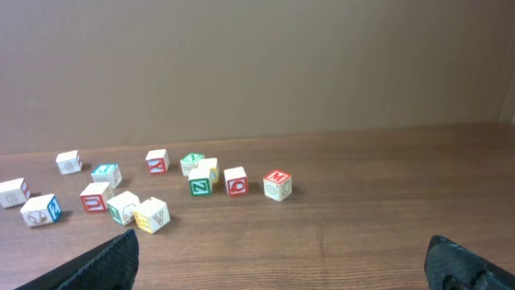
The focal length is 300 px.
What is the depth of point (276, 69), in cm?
57.8
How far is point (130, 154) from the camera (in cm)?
58.6
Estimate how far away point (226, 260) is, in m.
0.331
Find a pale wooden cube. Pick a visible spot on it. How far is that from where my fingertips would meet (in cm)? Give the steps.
Where the fingertips would meet: at (281, 249), depth ≈ 9.5 cm
Pale wooden cube: at (12, 191), depth ≈ 43.6 cm
Ahead = object depth − fingertip depth = 43.6 − 9.5 = 34.1 cm
Right of the fingertips ≈ -39.8 cm
Down from the fingertips ≈ 4.2 cm
Total distance = √(ahead² + right² + down²) = √(34.1² + (-39.8)² + 4.2²) = 52.6 cm
